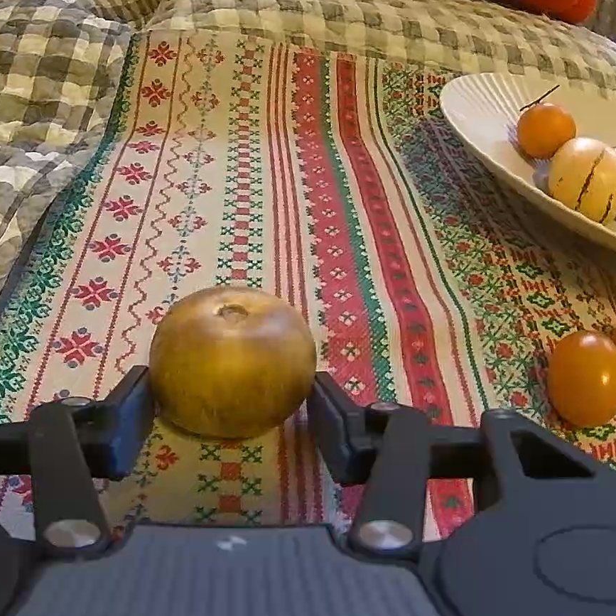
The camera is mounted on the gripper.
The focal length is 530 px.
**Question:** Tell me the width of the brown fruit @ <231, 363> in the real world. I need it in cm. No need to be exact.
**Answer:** I'd estimate 5 cm.

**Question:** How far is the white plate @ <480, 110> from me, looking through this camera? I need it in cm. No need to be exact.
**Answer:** About 29 cm.

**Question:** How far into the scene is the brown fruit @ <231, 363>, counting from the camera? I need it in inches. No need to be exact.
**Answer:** I'd say 5 in.

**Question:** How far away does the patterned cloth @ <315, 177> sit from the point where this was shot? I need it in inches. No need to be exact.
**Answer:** It's roughly 11 in from the lens.

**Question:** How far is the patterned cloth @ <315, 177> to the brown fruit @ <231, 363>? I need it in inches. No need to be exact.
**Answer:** That's roughly 7 in.

